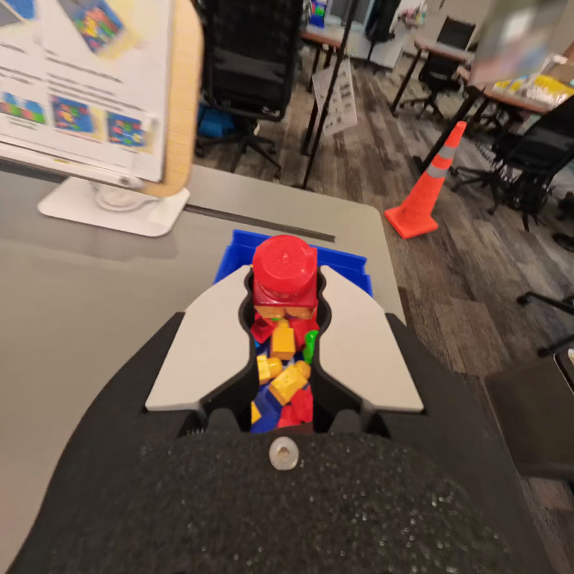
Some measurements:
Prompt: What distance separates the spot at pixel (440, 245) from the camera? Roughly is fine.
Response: roughly 1.8 m

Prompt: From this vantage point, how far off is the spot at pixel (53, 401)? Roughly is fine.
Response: roughly 0.3 m

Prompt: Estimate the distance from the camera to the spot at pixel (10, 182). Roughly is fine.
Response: roughly 0.5 m

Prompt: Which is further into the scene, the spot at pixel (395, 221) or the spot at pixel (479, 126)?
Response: the spot at pixel (479, 126)

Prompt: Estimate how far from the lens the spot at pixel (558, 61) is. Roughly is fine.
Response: roughly 1.9 m

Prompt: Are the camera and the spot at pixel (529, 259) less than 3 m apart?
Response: yes

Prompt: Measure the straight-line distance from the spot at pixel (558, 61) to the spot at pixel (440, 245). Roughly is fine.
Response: roughly 1.8 m

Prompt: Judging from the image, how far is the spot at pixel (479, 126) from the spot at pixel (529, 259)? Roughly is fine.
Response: roughly 3.1 m

